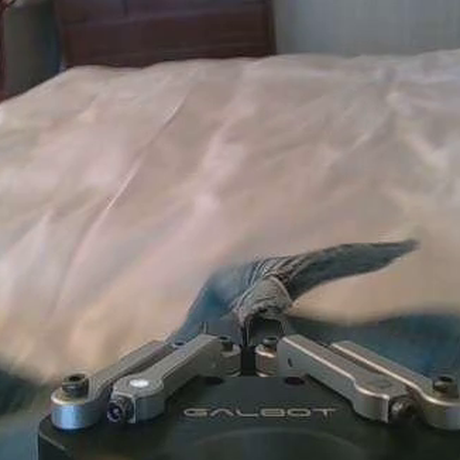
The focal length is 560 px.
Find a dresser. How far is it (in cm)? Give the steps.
Position in the image: (206, 7)
Edge pixels: (57, 21), (270, 3)
Apparent size = sqrt((270 - 57)^2 + (21 - 3)^2) = 214 px
Physical size: about 112.6 cm
Depth = focal length * physical size / apparent size = 560 * 112.6 / 214 = 294.7 cm
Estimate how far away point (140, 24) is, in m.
2.877
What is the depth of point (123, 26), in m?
2.891
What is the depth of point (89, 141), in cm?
85.2
